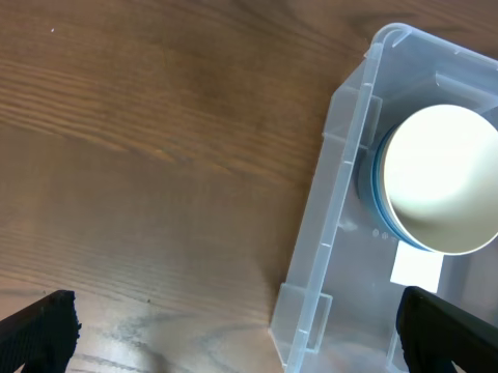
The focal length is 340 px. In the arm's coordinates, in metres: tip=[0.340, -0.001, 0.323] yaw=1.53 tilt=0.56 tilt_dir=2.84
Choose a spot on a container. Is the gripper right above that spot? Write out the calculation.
Container: pixel (333, 332)
Where the gripper would land: (184, 234)
Gap right in the image: about 0.200 m
Gap up in the image: about -0.129 m
Image right, in the arm's axes = (cos(yaw), sin(yaw)) = (cos(1.53), sin(1.53)) = (0.041, 0.999)
Image up, in the arm's axes = (-sin(yaw), cos(yaw)) = (-0.999, 0.041)
Move = gap right * image right + gap up * image up = 0.200 * (0.041, 0.999) + (-0.129) * (-0.999, 0.041) = (0.137, 0.195) m
Target = tip + move = (0.340, -0.001) + (0.137, 0.195) = (0.477, 0.194) m
Distance to move = sqrt(0.137^2 + 0.195^2) = 0.238 m
Lined up (within 0.02 m)? 0.238 >= 0.02, so no
